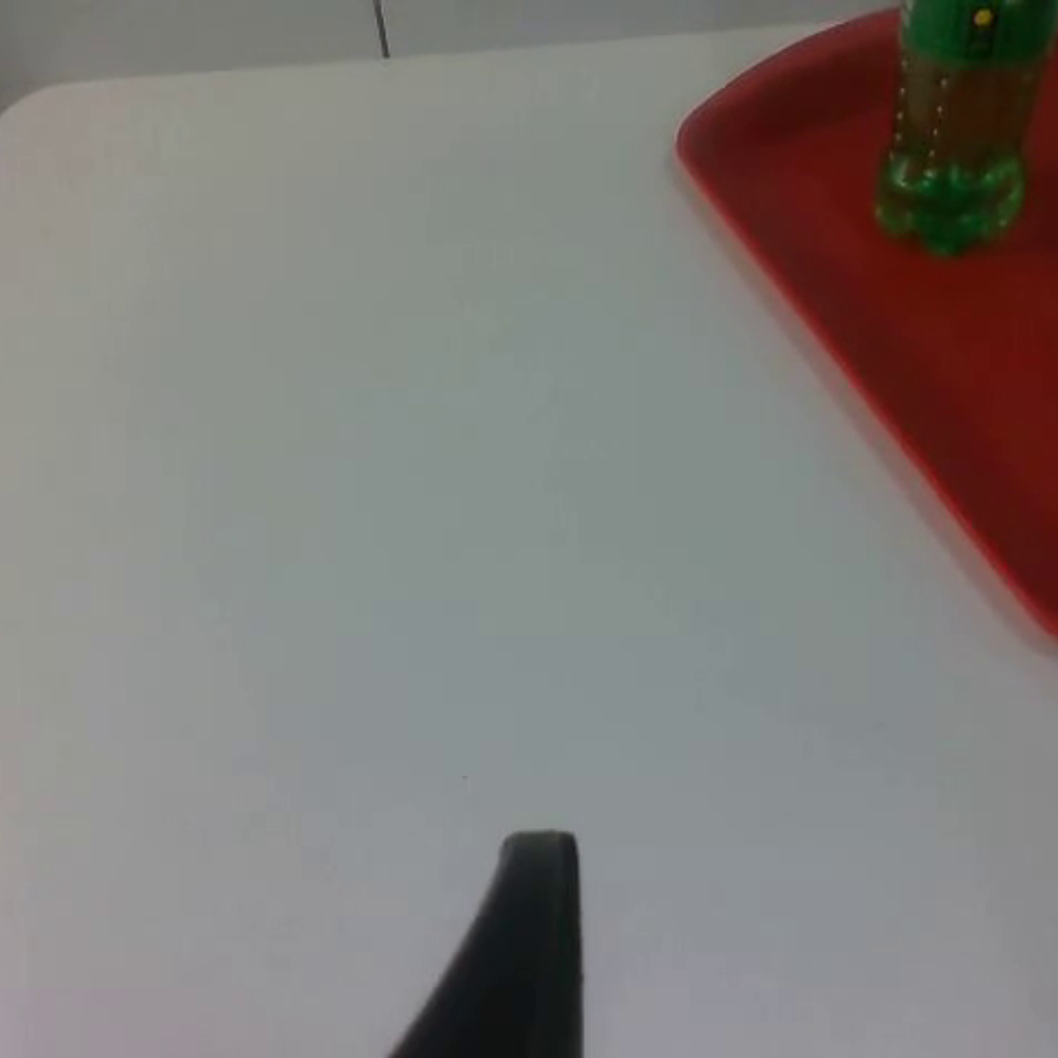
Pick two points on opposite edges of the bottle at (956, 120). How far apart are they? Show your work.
Real span ~ 5.2 cm
Edge pixels: (896, 112), (1025, 130)
Span in pixels = sqrt((1025 - 896)**2 + (130 - 112)**2) = 130 px
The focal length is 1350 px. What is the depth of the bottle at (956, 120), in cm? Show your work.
Distance from the camera = focal length * real span / span in pixels = 1350 * 5.2 / 130 = 54.0 cm
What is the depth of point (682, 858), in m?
0.424
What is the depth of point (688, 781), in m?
0.441
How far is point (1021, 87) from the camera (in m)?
0.537
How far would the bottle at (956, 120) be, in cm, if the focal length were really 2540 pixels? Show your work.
Distance from the camera = focal length * real span / span in pixels = 2540 * 5.2 / 130 = 101.6 cm
